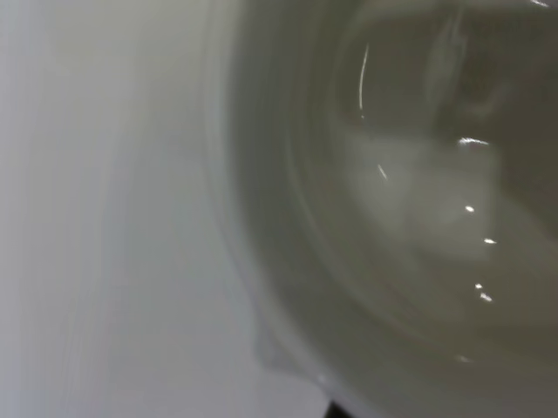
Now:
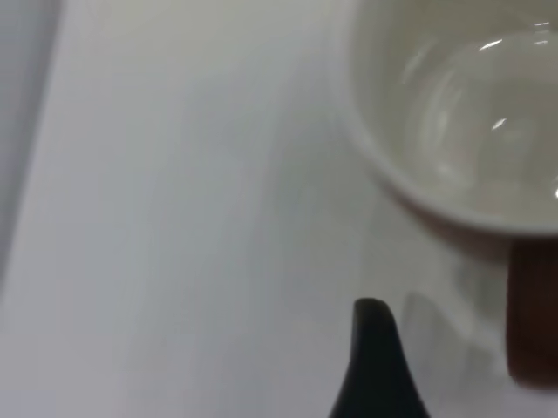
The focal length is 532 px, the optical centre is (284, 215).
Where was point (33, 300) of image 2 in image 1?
out of view
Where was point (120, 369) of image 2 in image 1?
out of view
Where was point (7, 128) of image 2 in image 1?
out of view
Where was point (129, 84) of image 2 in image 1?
out of view
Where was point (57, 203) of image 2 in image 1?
out of view
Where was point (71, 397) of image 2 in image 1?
out of view
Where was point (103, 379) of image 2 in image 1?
out of view
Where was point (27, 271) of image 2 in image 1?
out of view
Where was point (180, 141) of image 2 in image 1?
out of view
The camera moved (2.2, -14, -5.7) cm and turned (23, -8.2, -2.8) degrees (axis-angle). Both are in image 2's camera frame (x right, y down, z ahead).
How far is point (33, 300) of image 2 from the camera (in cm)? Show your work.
Match in image 1: out of view, so can't triangulate
Estimated depth ~ 31.2 cm
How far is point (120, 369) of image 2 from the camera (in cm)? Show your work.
Match in image 1: out of view, so can't triangulate
Estimated depth ~ 27.9 cm
